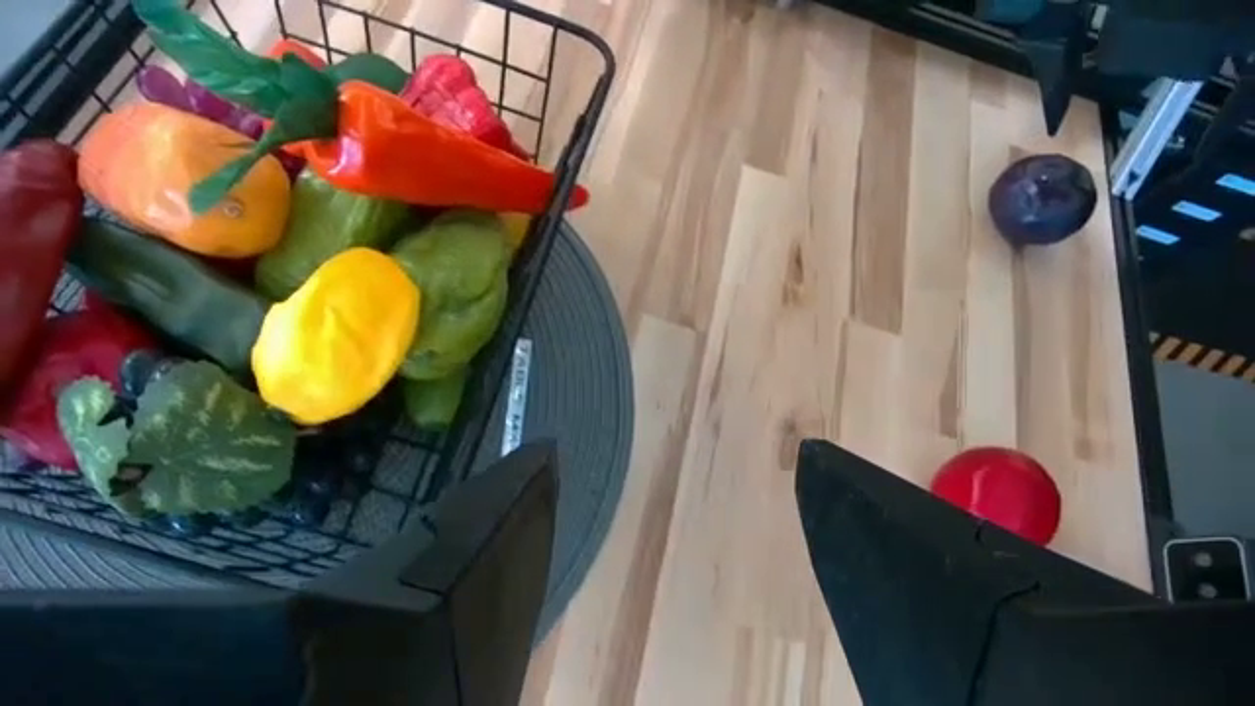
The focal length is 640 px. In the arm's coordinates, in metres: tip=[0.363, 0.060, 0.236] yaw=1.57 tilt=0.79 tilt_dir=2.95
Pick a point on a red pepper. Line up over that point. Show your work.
Red pepper: pixel (89, 340)
Spot straight below the gripper: (567, 588)
Offset right in the picture ≈ -0.198 m
Offset up in the picture ≈ 0.081 m
Picture right, in the arm's axes = (cos(yaw), sin(yaw)) = (cos(1.57), sin(1.57)) = (0.001, 1.000)
Picture up, in the arm's axes = (-sin(yaw), cos(yaw)) = (-1.000, 0.001)
Move = offset right · picture right + offset up · picture up = -0.198 · (0.001, 1.000) + 0.081 · (-1.000, 0.001) = (-0.081, -0.198) m
Goal = tip + move = (0.363, 0.060) + (-0.081, -0.198) = (0.282, -0.138) m
Distance to move = √((-0.081)² + (-0.198)²) = 0.214 m
Already lined up (within 0.02 m)? 0.214 ≥ 0.02, so no
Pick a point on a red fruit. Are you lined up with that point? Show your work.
Red fruit: pixel (991, 481)
Spot straight below the gripper: (567, 588)
Offset right in the picture ≈ 0.226 m
Offset up in the picture ≈ 0.052 m
Picture right, in the arm's axes = (cos(yaw), sin(yaw)) = (cos(1.57), sin(1.57)) = (0.001, 1.000)
Picture up, in the arm's axes = (-sin(yaw), cos(yaw)) = (-1.000, 0.001)
Move = offset right · picture right + offset up · picture up = 0.226 · (0.001, 1.000) + 0.052 · (-1.000, 0.001) = (-0.052, 0.226) m
Goal = tip + move = (0.363, 0.060) + (-0.052, 0.226) = (0.311, 0.286) m
Distance to move = √((-0.052)² + 0.226²) = 0.232 m
Lined up (within 0.02 m)? 0.232 ≥ 0.02, so no
